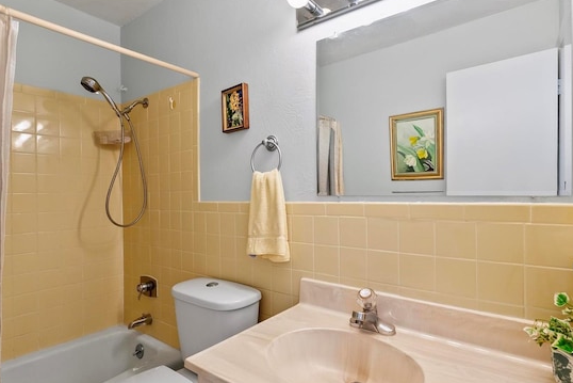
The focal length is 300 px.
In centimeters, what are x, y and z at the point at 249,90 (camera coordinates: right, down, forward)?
(-16, -44, 129)

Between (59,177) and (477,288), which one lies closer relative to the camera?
(477,288)

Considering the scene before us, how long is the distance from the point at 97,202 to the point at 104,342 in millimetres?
818

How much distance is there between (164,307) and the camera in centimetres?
168

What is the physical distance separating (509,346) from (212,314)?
3.08 feet

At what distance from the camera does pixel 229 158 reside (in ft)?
4.54

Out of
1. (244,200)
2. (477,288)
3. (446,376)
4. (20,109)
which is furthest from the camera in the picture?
(20,109)

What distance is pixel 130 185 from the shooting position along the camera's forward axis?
1900 millimetres

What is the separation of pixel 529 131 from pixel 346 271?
2.13ft

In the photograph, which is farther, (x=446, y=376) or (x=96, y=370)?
(x=96, y=370)

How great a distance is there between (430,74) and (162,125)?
140cm

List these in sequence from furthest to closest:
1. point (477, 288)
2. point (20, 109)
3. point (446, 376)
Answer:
point (20, 109), point (477, 288), point (446, 376)

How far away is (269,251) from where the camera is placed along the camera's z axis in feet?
3.71

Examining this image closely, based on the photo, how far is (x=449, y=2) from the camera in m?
0.83

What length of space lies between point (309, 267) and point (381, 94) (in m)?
0.65

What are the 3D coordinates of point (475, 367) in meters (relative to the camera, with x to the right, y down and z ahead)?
(0.44, 0.41, 0.68)

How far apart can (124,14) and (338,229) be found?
74.6 inches

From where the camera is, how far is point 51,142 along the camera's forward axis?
169 centimetres

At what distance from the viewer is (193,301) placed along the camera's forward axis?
119 cm

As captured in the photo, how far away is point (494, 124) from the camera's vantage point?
0.76 m

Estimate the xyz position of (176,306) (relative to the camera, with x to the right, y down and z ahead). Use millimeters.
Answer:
(-463, 484, 1285)

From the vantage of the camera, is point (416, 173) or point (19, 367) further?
point (19, 367)

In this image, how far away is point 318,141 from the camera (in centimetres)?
109
